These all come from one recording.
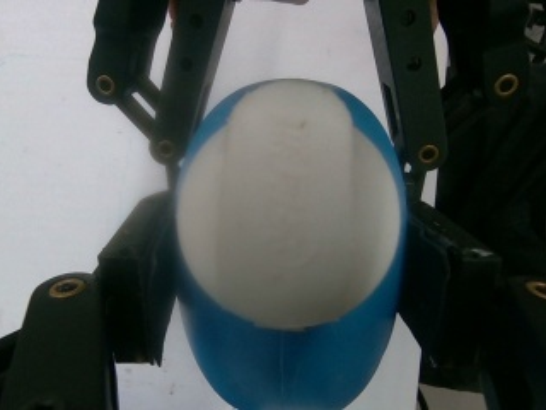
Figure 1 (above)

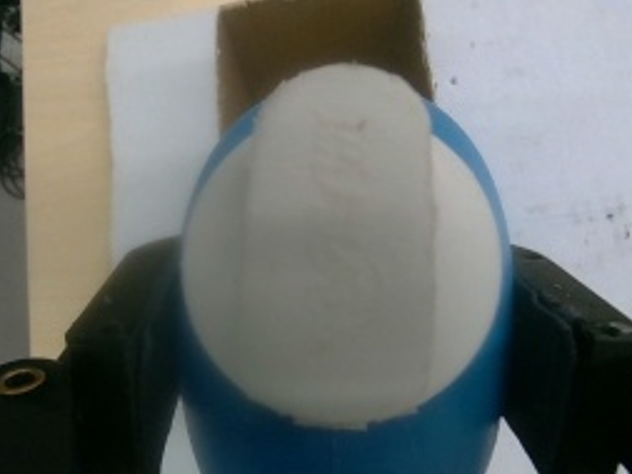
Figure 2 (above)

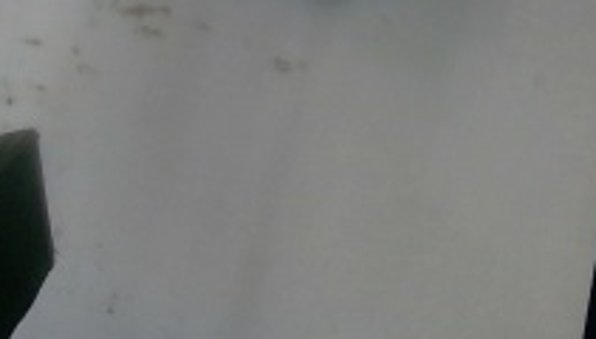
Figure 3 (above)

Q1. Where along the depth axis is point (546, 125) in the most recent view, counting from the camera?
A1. Somewhere near 29.8 centimeters.

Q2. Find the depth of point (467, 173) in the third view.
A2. The depth is 29.7 centimeters.

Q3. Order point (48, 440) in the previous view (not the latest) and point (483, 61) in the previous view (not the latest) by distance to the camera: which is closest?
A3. Point (48, 440) in the previous view (not the latest) is closer.

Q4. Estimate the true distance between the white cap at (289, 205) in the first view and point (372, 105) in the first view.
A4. Estimated: 32.1 centimeters.

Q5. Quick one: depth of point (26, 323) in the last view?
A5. It's roughly 29.3 centimeters from the lens.

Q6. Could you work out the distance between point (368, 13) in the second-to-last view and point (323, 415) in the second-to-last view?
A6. Close to 25.0 centimeters.

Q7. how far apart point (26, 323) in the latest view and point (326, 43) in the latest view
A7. I get 19.9 centimeters.

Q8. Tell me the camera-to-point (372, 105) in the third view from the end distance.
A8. About 36.4 centimeters from the camera.

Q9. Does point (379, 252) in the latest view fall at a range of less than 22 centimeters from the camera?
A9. No

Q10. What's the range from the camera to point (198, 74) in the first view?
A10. 9.4 centimeters.

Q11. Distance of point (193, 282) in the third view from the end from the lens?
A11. 7.9 centimeters or so.

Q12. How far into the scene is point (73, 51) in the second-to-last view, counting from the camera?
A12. Estimated at 46.9 centimeters.

